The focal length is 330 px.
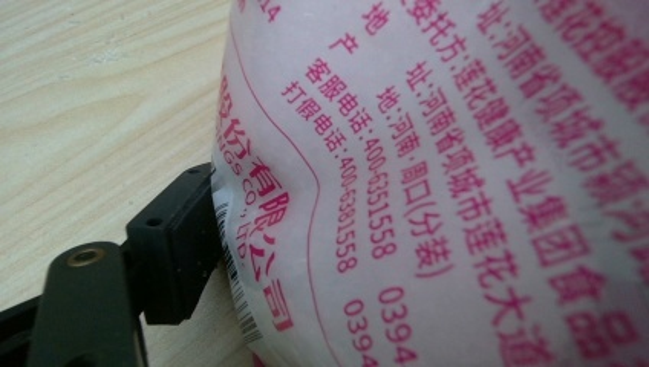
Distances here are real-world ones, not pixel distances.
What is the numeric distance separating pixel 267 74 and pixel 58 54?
0.127m

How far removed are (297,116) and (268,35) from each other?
0.053 feet

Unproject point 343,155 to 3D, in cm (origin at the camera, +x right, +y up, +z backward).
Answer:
(0.4, 0.5, -6.2)

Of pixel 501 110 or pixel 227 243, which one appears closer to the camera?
pixel 501 110

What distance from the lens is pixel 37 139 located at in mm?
118

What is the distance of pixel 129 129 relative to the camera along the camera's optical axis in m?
0.120

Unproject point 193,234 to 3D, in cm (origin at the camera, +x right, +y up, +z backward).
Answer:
(-3.0, -1.2, -7.7)

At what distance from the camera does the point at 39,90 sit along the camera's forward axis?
0.128 meters

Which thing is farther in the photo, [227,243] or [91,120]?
[91,120]

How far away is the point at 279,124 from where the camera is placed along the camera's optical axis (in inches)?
2.63

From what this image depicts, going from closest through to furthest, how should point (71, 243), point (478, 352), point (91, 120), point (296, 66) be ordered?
point (478, 352) < point (296, 66) < point (71, 243) < point (91, 120)

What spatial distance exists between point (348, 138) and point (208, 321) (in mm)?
66

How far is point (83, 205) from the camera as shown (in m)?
0.106

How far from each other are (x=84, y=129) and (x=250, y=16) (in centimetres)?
9.2

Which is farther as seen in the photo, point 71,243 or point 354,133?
point 71,243

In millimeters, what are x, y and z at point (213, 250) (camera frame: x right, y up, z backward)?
(-28, -17, -85)

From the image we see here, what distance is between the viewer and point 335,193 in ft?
0.205

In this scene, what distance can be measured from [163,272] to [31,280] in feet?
0.192

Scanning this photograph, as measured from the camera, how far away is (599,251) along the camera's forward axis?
35mm

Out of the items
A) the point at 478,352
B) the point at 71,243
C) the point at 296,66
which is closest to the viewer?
the point at 478,352

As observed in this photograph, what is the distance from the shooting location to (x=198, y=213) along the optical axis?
8.0 centimetres

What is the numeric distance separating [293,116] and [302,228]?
0.022 metres

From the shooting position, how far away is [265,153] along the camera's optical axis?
7.0 centimetres
